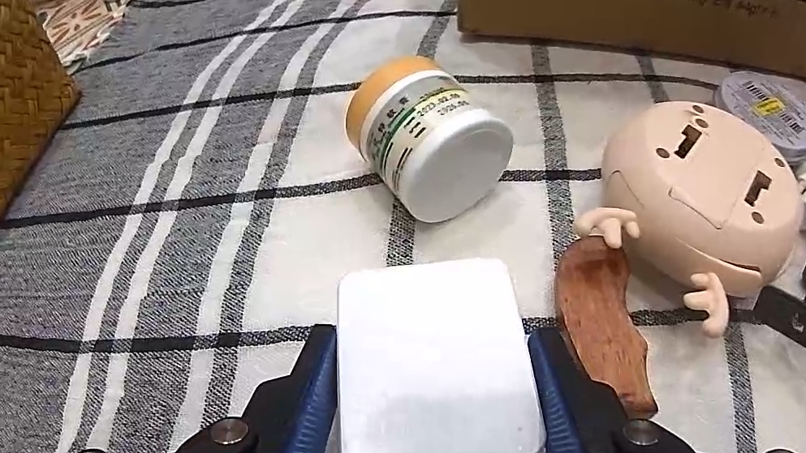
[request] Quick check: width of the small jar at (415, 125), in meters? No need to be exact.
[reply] 0.03 m
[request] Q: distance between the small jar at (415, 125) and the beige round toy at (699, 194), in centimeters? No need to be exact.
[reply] 8 cm
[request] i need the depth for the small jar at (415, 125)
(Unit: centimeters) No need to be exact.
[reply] 14 cm
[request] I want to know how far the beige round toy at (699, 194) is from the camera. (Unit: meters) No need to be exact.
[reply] 0.12 m
